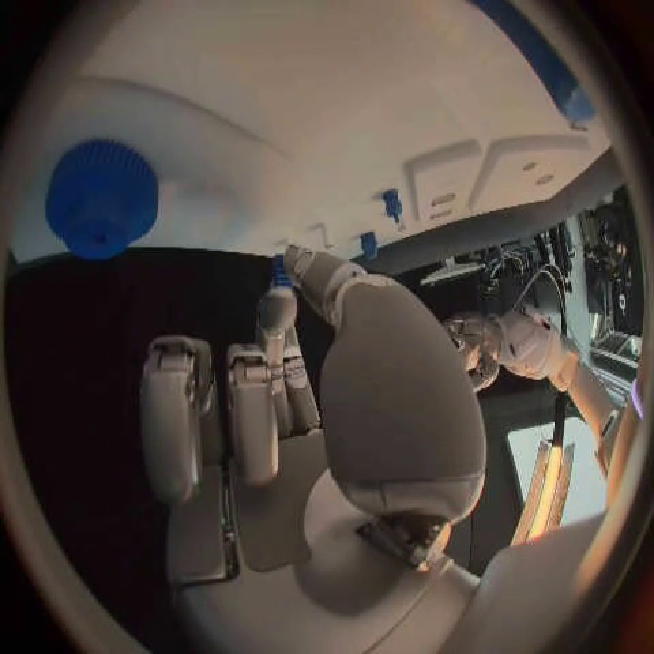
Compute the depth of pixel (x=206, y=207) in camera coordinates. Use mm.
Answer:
98 millimetres
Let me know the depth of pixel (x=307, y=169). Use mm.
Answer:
97 millimetres
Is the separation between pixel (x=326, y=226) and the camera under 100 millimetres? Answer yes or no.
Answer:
no
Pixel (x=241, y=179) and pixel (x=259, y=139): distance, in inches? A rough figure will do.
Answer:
1 inch
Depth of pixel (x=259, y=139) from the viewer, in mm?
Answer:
66 millimetres
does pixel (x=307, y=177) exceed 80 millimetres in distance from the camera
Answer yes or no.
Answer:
yes
